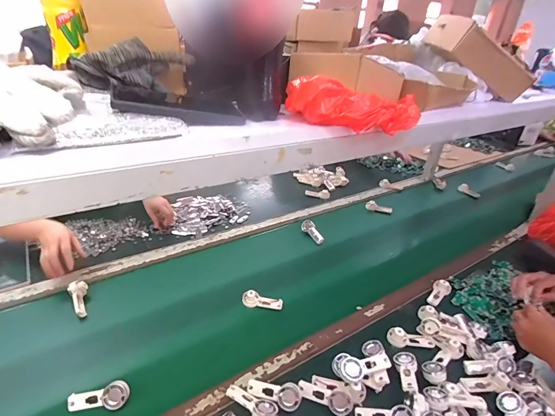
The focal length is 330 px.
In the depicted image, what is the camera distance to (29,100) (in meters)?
0.297

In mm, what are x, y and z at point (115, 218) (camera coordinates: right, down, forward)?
(-527, 35, 1048)

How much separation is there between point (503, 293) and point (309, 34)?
777 mm

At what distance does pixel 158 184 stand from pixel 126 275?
54.3 centimetres

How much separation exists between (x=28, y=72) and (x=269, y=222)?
800 millimetres

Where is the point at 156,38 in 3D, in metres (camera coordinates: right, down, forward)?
(-0.192, -0.269, 0.518)

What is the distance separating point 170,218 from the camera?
1.014 metres

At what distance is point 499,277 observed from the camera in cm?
90.4

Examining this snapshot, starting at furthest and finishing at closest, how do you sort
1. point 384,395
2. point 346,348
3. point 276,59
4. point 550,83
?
point 550,83 → point 346,348 → point 384,395 → point 276,59

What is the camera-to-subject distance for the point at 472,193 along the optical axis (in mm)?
1397

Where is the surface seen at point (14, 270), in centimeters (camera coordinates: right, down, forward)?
(-63.9, 15.1, 77.4)

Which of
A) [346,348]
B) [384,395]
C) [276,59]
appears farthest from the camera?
[346,348]

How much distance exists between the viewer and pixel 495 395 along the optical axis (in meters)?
0.625

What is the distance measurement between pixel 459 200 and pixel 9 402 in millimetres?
1514

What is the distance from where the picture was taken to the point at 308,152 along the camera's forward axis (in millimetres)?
478

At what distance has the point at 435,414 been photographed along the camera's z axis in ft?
1.812

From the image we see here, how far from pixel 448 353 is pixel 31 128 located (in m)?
0.784

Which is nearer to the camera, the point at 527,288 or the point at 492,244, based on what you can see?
the point at 527,288

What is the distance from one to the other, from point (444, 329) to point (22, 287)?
93.6 centimetres

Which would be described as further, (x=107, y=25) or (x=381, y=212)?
(x=381, y=212)

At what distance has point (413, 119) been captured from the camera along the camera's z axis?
0.542 metres

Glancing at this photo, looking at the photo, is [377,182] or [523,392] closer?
[523,392]

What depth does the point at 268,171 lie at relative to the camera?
0.447m
